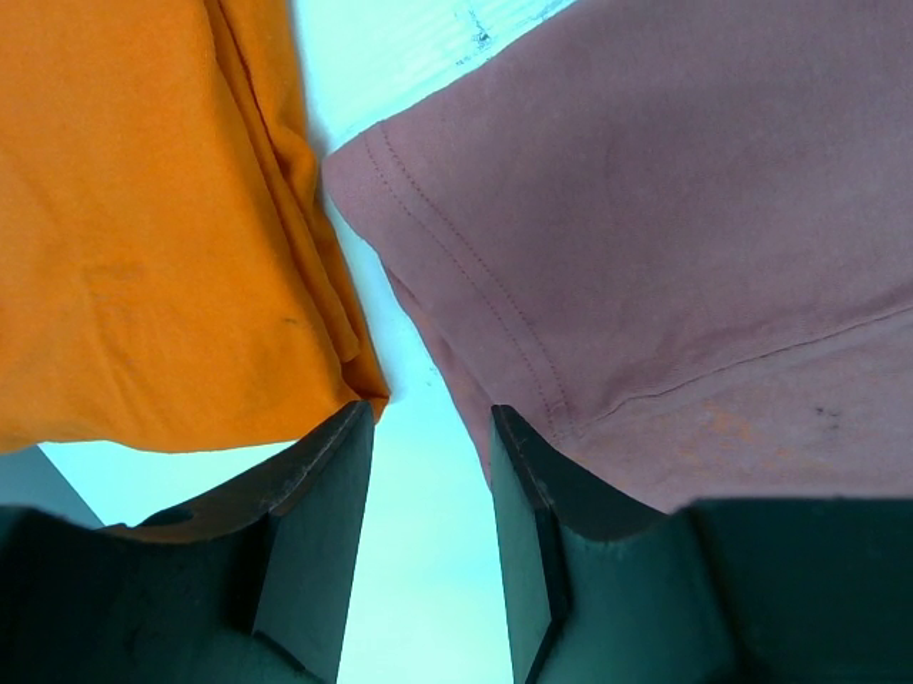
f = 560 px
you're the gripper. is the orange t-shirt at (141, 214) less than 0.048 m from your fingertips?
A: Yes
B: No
B
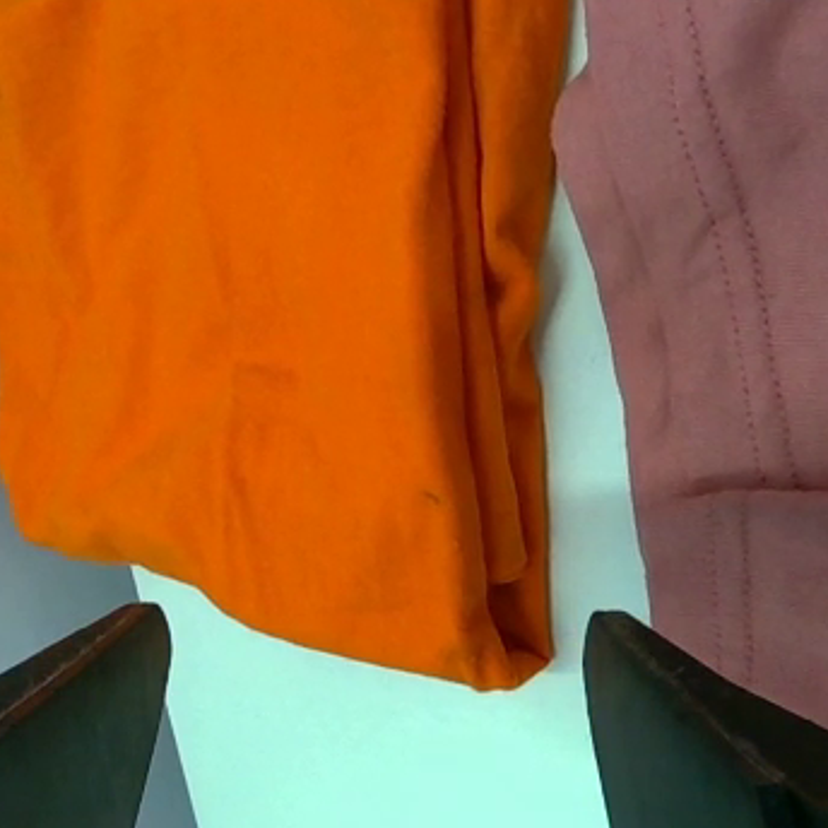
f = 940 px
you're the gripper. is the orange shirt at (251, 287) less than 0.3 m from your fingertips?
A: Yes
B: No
A
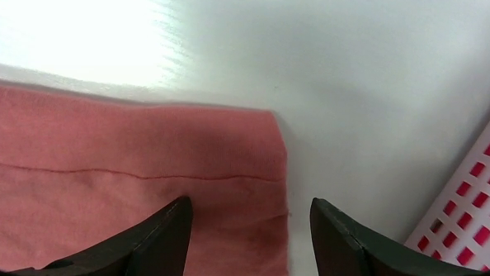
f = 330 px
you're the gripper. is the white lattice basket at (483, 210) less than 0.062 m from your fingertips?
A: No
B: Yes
A
